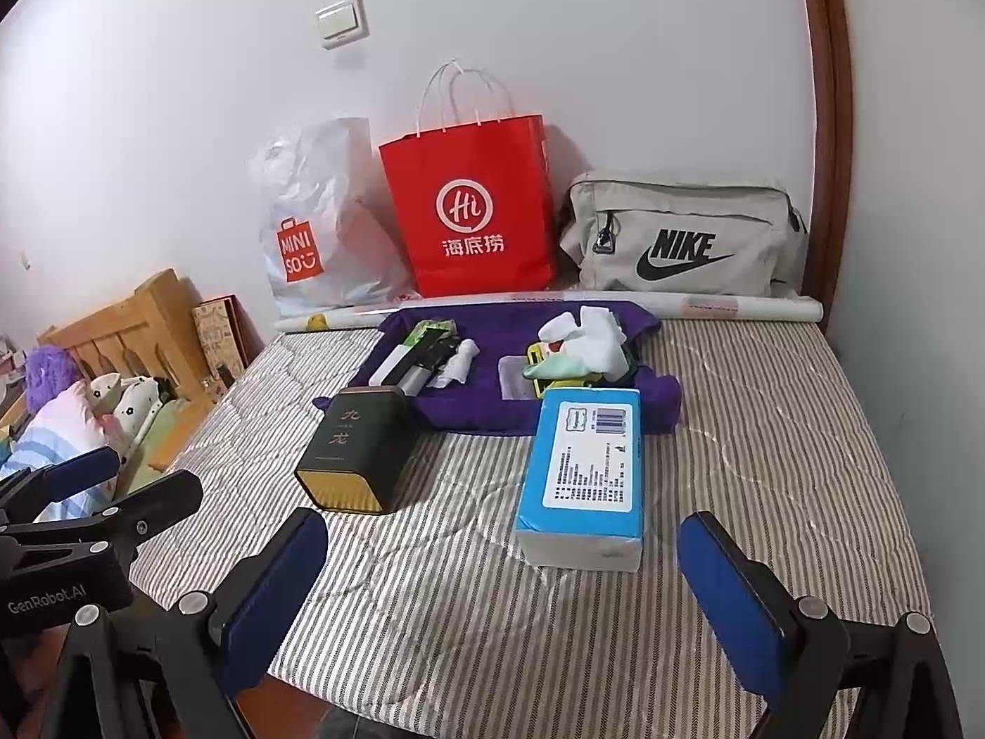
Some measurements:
teleop here, will the blue tissue pack fit between the pads at 70 millimeters open? Yes or no?
Answer: No.
How far is the white crumpled cloth at pixel (590, 335) from the dark green tin at pixel (354, 451) in mm?
Answer: Around 256 millimeters.
Distance from the blue tissue pack at pixel (587, 469) to the purple cloth at pixel (474, 405) in mm?
Answer: Around 156 millimeters.
How far does the camera sit from the purple cloth at pixel (474, 405) in mm?
Answer: Around 440 millimeters.
